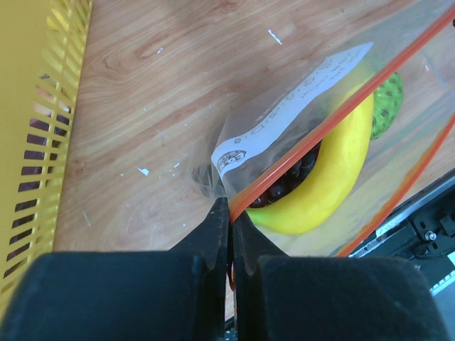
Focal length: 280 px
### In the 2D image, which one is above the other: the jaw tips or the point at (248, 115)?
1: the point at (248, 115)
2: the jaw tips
1

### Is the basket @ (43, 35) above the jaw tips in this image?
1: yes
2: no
1

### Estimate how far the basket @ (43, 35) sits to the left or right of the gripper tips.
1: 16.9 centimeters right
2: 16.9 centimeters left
2

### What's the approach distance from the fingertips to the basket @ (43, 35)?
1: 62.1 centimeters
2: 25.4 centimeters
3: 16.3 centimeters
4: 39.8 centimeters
3

